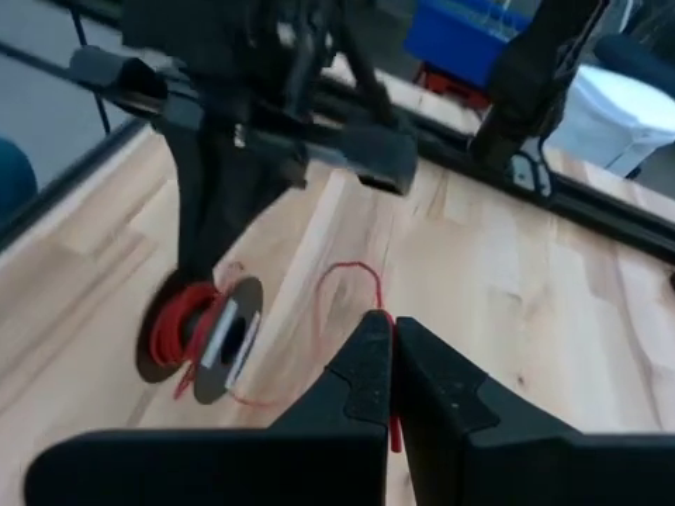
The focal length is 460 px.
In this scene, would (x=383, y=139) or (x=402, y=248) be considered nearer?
(x=383, y=139)

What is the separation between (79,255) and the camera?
0.333 metres

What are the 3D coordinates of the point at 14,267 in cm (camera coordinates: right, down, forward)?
(-21.8, 1.0, 31.1)

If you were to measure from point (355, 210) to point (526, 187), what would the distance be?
23.5 cm

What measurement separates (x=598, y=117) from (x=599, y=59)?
106.2 cm

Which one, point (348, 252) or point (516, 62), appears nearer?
point (348, 252)

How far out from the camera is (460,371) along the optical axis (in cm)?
7.4

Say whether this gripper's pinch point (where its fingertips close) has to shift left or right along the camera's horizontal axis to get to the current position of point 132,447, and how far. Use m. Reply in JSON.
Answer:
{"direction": "left", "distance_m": 0.029}

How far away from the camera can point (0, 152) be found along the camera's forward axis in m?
0.528

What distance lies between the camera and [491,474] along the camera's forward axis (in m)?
0.050

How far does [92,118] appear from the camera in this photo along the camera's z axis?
1558 millimetres

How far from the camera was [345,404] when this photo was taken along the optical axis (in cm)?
6.4

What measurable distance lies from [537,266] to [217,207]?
38.3 centimetres

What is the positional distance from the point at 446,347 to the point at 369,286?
0.311m

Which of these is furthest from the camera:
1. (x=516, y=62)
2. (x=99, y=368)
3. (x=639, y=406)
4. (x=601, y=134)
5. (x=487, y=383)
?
(x=601, y=134)

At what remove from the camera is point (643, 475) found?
3.5 cm

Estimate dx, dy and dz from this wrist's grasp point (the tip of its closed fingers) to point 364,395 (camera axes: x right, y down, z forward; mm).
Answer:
(-9, 2, -43)

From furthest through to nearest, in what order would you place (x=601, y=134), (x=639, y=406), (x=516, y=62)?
(x=601, y=134) → (x=516, y=62) → (x=639, y=406)

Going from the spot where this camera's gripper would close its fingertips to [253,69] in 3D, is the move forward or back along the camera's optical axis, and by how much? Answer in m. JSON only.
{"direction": "forward", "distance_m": 0.089}

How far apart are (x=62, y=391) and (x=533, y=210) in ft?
1.690

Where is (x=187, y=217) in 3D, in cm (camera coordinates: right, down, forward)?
(-7.2, -1.7, 22.1)

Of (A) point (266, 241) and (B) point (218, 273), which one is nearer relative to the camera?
(B) point (218, 273)

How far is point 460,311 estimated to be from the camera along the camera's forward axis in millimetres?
407

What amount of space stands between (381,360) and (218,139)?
0.531 feet

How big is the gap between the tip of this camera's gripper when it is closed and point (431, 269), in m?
0.332

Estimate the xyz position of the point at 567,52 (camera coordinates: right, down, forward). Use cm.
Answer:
(22.9, -19.9, 44.4)

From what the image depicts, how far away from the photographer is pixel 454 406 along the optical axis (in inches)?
2.48
